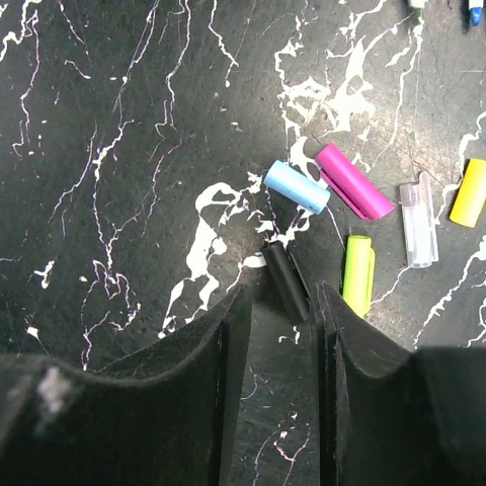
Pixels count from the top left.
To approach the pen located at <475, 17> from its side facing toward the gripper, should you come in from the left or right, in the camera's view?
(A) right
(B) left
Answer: B
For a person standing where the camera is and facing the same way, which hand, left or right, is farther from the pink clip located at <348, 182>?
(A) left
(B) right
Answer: A
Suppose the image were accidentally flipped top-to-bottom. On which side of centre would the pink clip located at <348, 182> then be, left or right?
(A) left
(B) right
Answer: B
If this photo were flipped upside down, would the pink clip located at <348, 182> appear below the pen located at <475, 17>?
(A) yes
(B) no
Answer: B
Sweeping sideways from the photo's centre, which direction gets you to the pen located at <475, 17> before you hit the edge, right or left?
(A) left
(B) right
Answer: B
